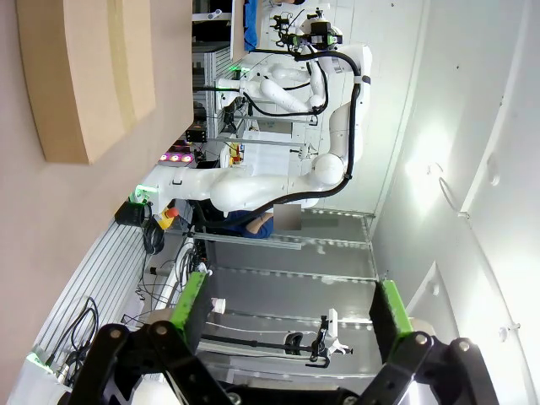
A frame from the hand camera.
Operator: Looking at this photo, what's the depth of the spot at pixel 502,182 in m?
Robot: 1.57 m
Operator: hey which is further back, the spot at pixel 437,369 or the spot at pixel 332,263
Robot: The spot at pixel 332,263
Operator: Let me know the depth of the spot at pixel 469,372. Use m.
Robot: 0.07 m
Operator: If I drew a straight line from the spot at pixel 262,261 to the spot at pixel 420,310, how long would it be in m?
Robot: 1.76 m
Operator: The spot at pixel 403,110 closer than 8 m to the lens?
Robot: Yep
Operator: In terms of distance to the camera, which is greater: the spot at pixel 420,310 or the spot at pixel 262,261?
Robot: The spot at pixel 262,261
